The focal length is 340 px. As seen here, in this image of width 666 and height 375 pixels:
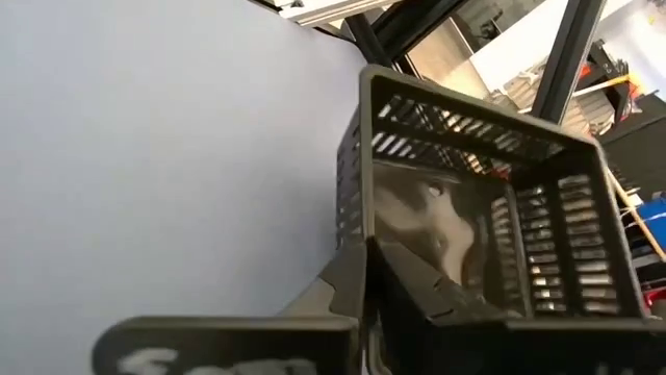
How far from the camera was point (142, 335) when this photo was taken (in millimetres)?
35

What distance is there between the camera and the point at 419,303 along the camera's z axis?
6.3 cm

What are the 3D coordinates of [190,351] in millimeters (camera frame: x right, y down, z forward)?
(-15, 17, 35)

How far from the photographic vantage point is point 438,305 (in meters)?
0.061

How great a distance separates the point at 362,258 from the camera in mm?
83

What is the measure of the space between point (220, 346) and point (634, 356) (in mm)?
44

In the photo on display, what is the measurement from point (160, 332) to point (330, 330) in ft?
0.058

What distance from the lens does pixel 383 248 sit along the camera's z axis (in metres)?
0.091

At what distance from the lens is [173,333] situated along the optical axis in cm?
3.5

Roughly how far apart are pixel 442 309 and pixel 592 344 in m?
0.027

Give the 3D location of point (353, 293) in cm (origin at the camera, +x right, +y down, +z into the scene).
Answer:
(0.4, 2.0, 6.7)

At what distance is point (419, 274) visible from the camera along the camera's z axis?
7.6 cm

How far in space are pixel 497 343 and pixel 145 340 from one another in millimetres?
39

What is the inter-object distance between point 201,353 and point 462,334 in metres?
0.034

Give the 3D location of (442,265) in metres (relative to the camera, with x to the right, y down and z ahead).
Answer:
(0.063, 0.043, 0.193)

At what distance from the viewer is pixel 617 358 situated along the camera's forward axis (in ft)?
0.116

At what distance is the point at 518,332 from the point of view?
0.114 feet

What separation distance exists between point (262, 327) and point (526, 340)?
0.089ft
